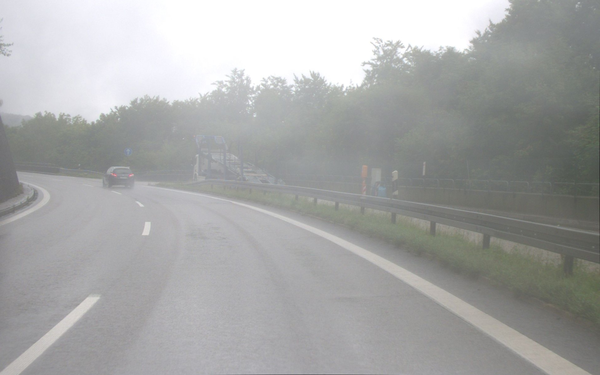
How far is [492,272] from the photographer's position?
46.6 ft

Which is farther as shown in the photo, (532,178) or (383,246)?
(532,178)

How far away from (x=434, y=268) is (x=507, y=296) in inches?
133

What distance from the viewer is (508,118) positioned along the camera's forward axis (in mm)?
50684

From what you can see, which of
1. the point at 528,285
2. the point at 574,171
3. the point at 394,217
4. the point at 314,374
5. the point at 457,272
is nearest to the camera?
the point at 314,374

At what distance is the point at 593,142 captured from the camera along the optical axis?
42.4 meters

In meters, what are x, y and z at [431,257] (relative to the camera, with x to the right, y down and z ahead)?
(2.28, 1.25, 18.29)

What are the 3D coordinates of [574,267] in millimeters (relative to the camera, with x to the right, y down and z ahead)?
(3310, 990, 12829)

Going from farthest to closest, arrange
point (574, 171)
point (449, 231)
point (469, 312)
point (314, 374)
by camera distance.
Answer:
1. point (574, 171)
2. point (449, 231)
3. point (469, 312)
4. point (314, 374)

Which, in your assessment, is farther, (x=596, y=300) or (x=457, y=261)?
(x=457, y=261)

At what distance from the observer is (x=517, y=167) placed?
1991 inches

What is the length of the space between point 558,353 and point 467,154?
48.9 m

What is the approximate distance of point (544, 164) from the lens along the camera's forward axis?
166 ft

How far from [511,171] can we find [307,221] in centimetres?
2259

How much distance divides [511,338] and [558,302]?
1.78 meters

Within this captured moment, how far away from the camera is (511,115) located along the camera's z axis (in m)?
50.6

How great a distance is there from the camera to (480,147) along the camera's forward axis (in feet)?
182

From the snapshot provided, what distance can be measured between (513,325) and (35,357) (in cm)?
465

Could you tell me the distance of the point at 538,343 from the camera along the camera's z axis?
931 centimetres

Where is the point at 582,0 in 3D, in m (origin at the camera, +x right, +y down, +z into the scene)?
(16.95, -10.87, 63.88)

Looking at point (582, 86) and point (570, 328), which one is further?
point (582, 86)

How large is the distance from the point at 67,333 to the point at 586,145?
3551 centimetres

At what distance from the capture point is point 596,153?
1701 inches
